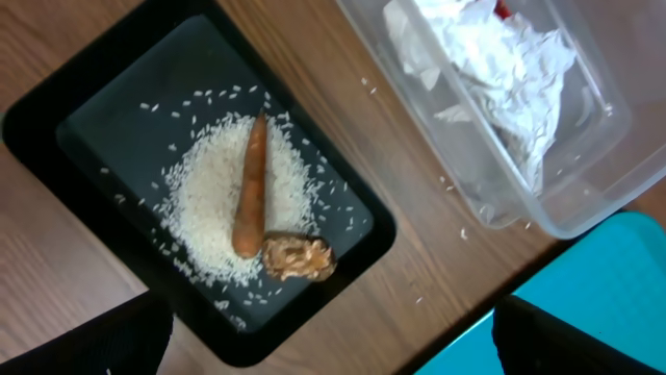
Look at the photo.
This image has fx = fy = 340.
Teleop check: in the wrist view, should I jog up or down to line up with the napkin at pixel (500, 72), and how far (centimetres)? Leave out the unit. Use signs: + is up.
+3.7
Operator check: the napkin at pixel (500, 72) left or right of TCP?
right
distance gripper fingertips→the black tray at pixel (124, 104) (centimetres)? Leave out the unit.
28.1
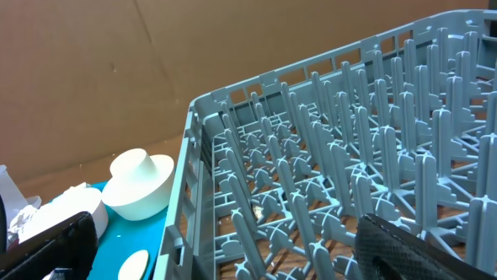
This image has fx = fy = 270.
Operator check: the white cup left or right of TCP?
left
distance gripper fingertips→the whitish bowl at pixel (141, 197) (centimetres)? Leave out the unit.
32.2
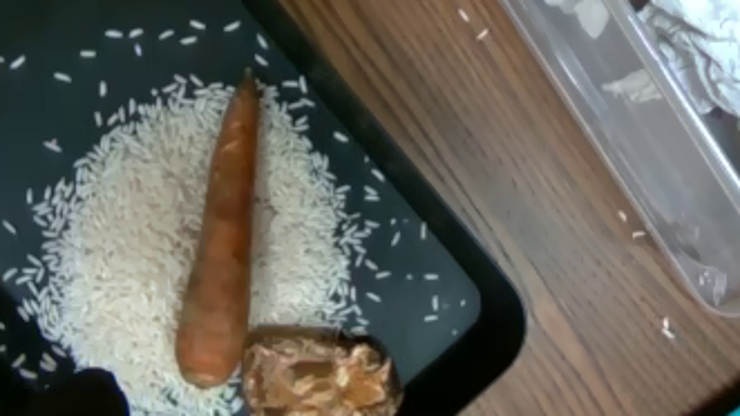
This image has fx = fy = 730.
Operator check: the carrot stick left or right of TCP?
left
